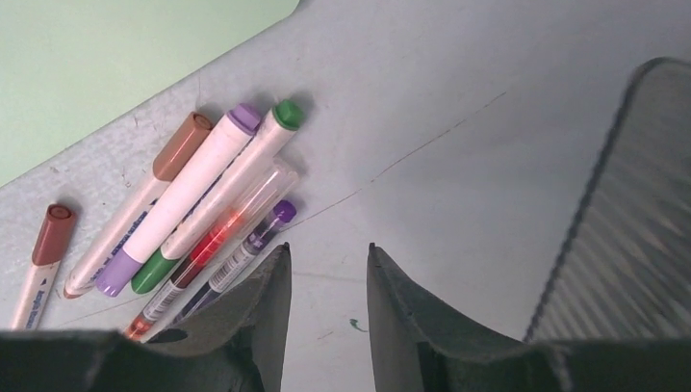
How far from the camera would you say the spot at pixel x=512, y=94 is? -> ~0.161m
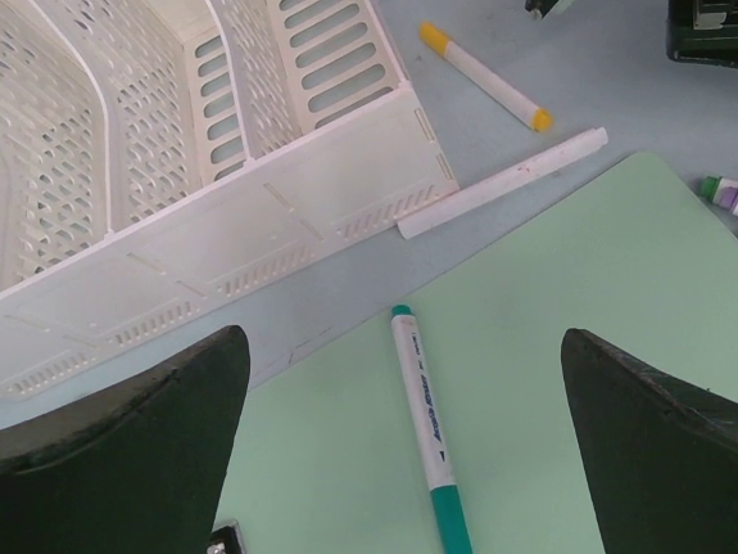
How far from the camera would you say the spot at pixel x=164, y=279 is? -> ~0.312m
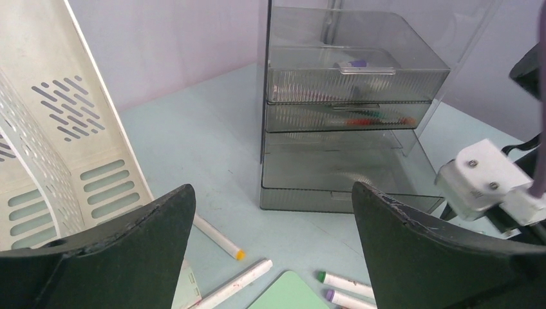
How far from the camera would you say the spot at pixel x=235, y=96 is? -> ~0.543m
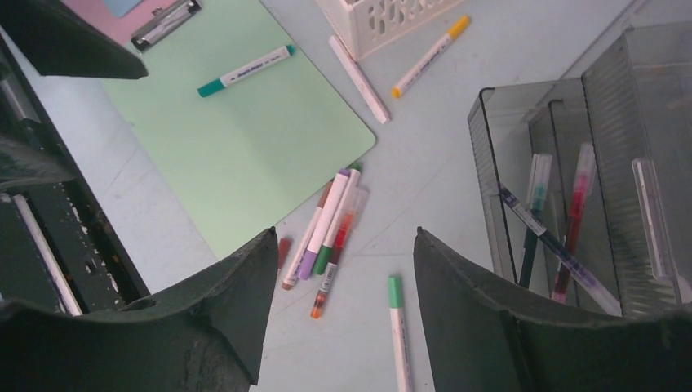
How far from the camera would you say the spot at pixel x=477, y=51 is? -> ~0.395m
